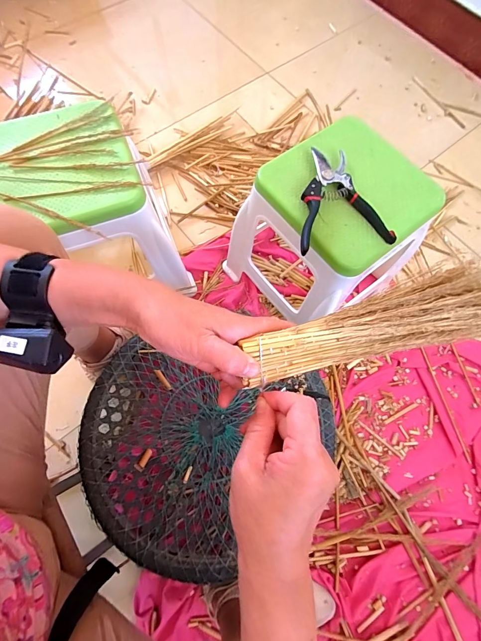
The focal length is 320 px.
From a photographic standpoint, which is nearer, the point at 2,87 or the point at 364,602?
the point at 364,602

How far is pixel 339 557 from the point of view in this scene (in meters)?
0.603

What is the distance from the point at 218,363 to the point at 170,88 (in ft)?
3.683

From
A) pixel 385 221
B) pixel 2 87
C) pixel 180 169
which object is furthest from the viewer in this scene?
pixel 2 87

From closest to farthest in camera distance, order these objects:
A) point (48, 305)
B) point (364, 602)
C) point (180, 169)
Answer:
point (48, 305) < point (364, 602) < point (180, 169)

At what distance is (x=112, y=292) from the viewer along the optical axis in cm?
24.8

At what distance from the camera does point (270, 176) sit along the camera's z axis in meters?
0.509

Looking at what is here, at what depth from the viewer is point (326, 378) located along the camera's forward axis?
2.385 ft

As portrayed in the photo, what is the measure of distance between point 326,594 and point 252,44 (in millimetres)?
1660

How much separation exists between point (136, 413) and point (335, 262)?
0.377 metres

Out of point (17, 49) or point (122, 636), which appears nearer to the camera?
point (122, 636)

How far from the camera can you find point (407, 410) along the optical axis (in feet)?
2.342

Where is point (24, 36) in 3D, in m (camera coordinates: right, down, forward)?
(-0.757, -0.996, 1.104)

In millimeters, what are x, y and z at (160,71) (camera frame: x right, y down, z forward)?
(-259, -808, 1022)

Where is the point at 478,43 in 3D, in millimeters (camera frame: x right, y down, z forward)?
(794, -925, 1053)

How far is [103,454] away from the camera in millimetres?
443

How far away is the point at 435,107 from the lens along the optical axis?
40.29 inches

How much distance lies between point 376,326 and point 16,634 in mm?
406

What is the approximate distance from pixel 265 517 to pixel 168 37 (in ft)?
4.659

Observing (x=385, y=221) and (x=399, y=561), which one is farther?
(x=399, y=561)

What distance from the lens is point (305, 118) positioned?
982 mm

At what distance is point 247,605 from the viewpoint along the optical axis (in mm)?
201

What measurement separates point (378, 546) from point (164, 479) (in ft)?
1.538
